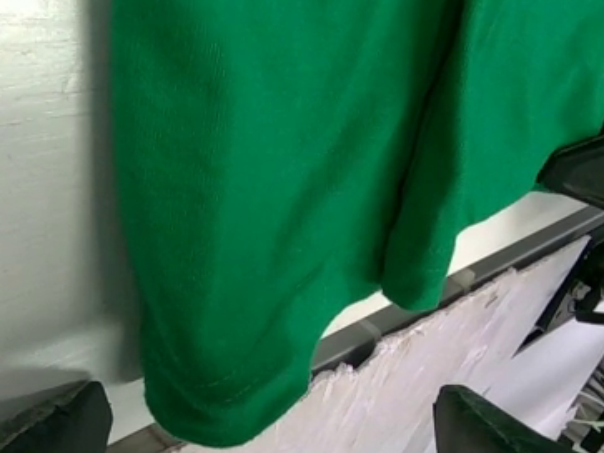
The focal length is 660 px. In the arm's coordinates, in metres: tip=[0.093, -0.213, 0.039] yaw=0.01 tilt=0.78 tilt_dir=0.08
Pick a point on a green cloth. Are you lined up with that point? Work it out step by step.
Green cloth: at (343, 87)
Where the gripper would land if lowered vertically: (265, 396)
Offset right in the picture ≈ 0.045 m
Offset up in the picture ≈ 0.050 m
Picture right, in the arm's axes = (cos(yaw), sin(yaw)) = (cos(0.01), sin(0.01)) = (1.000, 0.010)
Picture up, in the arm's axes = (-sin(yaw), cos(yaw)) = (-0.010, 1.000)
Move = offset right × picture right + offset up × picture up = 0.045 × (1.000, 0.010) + 0.050 × (-0.010, 1.000) = (0.044, 0.050) m
Target = tip + move = (0.093, -0.213) + (0.044, 0.050) = (0.137, -0.163) m
Distance to move = √(0.044² + 0.050²) = 0.067 m
Lined up (within 0.02 m)? 0.067 ≥ 0.02, so no
